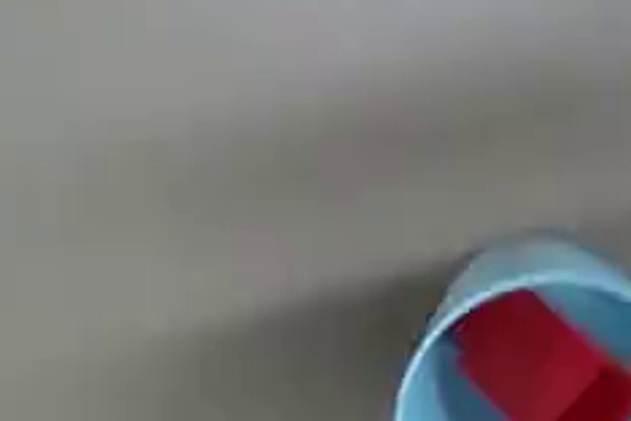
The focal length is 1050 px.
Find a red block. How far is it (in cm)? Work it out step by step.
Pixel: (546, 376)
Opposite edges: (508, 416), (575, 329)
Apparent size = √((575 − 508)² + (416 − 329)²) = 110 px
Physical size ≈ 3.0 cm
Depth = focal length × physical size ÷ apparent size = 1050 × 3.0 ÷ 110 = 28.6 cm
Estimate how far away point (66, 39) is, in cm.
31.2
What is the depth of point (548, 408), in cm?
27.1
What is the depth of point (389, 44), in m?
0.31
